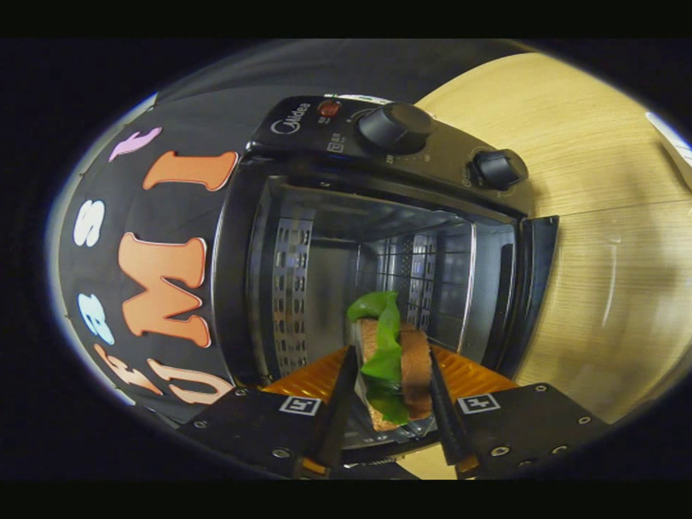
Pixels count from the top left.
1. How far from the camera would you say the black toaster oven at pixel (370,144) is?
Looks like 108 millimeters.
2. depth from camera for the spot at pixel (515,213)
140 millimeters from the camera.
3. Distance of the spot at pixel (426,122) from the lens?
I'd say 101 millimeters.
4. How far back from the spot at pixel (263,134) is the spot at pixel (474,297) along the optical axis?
I'd say 78 millimeters.
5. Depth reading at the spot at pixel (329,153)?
Maybe 104 millimeters.
